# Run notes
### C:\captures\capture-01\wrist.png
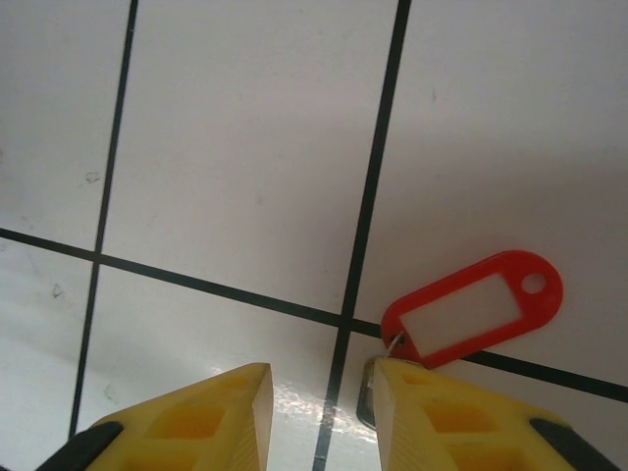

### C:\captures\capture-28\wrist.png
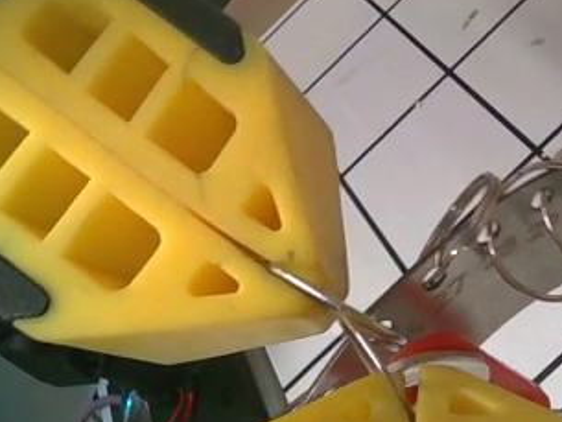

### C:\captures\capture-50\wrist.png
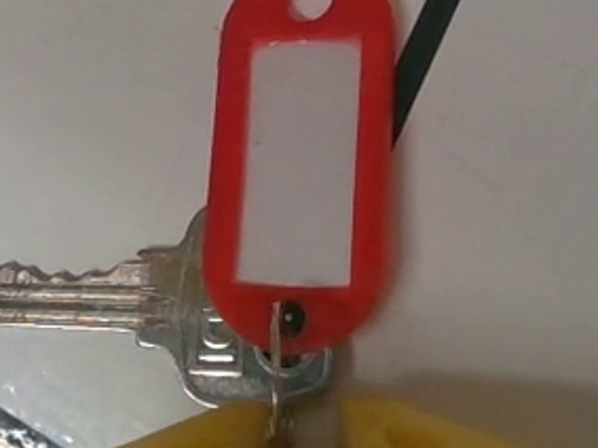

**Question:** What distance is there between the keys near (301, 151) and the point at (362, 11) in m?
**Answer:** 0.019 m

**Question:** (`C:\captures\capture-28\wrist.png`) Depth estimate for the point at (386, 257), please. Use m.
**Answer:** 0.427 m

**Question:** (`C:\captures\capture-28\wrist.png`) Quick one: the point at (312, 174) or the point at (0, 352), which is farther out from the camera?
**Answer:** the point at (0, 352)

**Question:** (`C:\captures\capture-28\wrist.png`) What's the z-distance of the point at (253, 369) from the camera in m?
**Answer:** 0.449 m

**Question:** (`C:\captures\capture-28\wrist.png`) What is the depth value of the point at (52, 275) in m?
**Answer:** 0.106 m

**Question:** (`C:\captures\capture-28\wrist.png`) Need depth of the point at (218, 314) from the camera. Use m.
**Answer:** 0.103 m

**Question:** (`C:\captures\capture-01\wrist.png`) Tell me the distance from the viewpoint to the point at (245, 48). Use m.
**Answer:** 0.129 m

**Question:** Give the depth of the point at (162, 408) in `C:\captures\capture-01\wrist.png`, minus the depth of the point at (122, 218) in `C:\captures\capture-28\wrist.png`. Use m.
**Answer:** -0.038 m

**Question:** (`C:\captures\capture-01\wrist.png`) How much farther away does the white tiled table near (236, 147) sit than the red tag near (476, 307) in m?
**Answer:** 0.023 m

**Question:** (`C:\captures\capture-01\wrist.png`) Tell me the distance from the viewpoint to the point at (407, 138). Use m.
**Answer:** 0.113 m

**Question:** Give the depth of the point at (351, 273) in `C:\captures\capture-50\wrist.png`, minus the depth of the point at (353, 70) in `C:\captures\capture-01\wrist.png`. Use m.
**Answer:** -0.022 m

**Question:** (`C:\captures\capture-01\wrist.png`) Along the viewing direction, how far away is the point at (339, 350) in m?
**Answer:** 0.119 m

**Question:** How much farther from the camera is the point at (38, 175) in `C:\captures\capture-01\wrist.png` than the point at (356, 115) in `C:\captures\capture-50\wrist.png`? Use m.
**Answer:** 0.059 m

